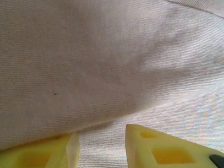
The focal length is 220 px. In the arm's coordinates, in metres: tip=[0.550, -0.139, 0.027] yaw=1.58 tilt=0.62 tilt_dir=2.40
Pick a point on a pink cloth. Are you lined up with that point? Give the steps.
Pink cloth: at (84, 33)
Spot straight below the gripper: (96, 130)
Error right in the image ≈ -0.006 m
Error up in the image ≈ 0.045 m
Image right, in the arm's axes = (cos(yaw), sin(yaw)) = (cos(1.58), sin(1.58)) = (-0.009, 1.000)
Image up, in the arm's axes = (-sin(yaw), cos(yaw)) = (-1.000, -0.009)
Move = error right · image right + error up · image up = -0.006 · (-0.009, 1.000) + 0.045 · (-1.000, -0.009) = (-0.045, -0.006) m
Target = tip + move = (0.550, -0.139) + (-0.045, -0.006) = (0.505, -0.145) m
Length of the move = √((-0.045)² + (-0.006)²) = 0.045 m
Lined up (within 0.02 m)? 0.045 ≥ 0.02, so no
